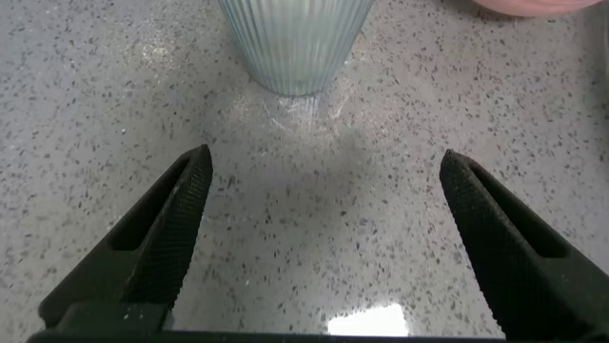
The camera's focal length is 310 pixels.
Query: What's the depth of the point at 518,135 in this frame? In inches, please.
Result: 8 in.
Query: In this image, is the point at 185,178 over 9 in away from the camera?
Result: No.
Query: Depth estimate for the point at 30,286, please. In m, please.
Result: 0.19 m.
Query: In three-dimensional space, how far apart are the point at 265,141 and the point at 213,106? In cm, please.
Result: 4 cm.
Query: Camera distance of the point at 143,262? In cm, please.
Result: 7 cm.
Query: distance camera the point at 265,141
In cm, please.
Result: 20 cm.
